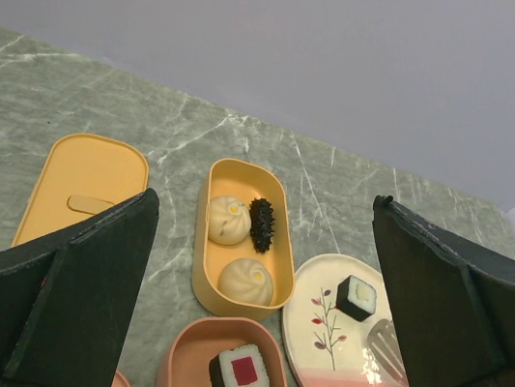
<question>How far apart sideways are the gripper tips and the plate seen at 343,362, and in what direction (cm)?</question>
<answer>Best guess: 7.5 cm to the right.</answer>
<question>Estimate the distance between the camera and the plate seen at 343,362. [cm]</question>
<answer>The plate seen at 343,362 sits about 40.4 cm away.</answer>
